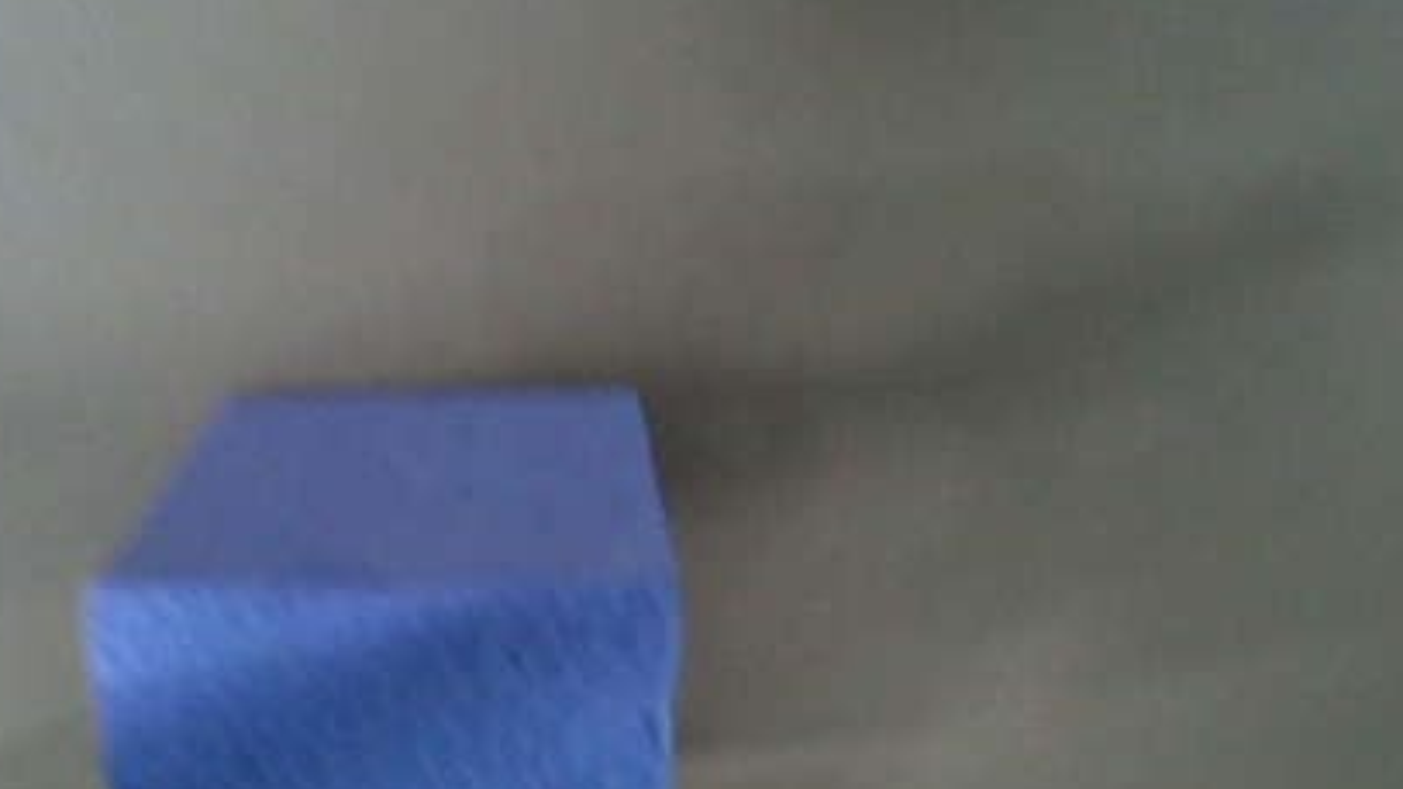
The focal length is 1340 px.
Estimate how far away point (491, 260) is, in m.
0.179
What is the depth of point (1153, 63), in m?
0.169
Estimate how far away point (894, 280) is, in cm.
17.9
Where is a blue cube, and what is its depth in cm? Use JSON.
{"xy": [380, 635], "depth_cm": 12.7}
